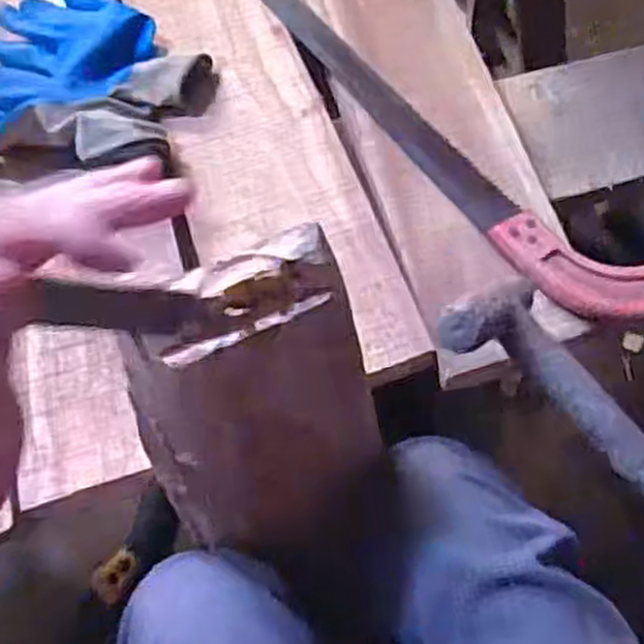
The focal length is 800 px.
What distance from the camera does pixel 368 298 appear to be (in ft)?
1.875

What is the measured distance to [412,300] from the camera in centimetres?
56.7

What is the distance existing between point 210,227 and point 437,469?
0.786 ft

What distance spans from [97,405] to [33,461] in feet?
0.168

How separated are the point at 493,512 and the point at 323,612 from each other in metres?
0.123

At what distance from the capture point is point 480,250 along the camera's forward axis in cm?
56.8

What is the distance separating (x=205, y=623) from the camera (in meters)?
0.499

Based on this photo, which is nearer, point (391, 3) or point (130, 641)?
point (130, 641)

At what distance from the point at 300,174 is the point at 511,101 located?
0.693ft

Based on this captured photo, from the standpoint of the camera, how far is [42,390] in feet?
1.825

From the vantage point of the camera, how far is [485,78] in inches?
25.27

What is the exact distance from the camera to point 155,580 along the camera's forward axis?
51.6 cm

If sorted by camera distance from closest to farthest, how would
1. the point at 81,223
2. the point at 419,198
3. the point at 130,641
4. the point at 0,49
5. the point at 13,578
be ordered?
the point at 81,223
the point at 130,641
the point at 419,198
the point at 0,49
the point at 13,578

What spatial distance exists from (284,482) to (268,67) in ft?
1.144

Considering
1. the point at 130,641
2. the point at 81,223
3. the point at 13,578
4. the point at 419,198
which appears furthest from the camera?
the point at 13,578

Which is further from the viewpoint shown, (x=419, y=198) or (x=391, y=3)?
(x=391, y=3)

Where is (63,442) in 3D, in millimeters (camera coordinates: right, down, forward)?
(-167, 77, 537)

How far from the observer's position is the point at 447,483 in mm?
531

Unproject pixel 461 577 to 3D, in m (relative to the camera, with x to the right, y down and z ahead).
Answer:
(0.087, 0.157, 0.508)

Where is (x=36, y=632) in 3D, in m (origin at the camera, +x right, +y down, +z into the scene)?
(-0.331, 0.358, 0.989)

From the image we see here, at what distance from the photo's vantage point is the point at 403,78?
656 millimetres

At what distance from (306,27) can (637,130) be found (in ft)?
0.983

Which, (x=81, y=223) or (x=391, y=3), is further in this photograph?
(x=391, y=3)
